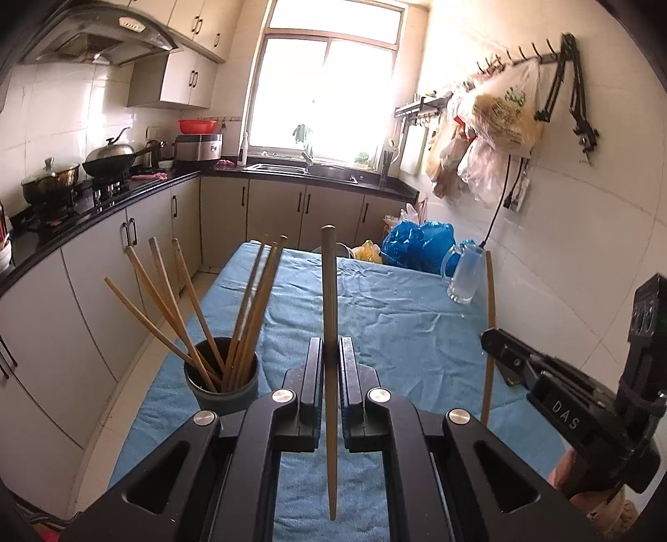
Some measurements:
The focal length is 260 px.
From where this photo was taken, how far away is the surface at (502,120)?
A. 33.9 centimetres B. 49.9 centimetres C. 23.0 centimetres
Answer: B
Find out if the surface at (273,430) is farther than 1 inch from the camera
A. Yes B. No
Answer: A
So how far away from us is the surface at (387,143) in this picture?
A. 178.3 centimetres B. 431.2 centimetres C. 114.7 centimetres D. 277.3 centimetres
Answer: A
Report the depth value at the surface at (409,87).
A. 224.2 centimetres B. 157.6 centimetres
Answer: B
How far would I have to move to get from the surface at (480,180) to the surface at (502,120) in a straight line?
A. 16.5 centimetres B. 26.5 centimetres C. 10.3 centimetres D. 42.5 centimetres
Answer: B
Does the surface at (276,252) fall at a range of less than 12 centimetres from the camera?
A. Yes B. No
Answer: B
